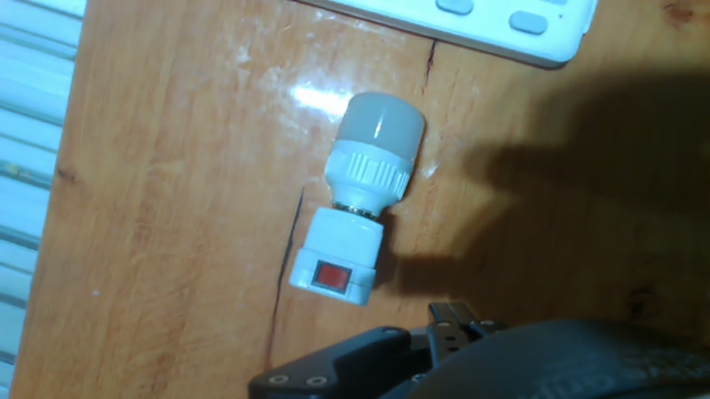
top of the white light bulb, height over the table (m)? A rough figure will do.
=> Its top is 0.08 m up.
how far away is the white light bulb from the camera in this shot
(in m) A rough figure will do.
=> Roughly 0.27 m.
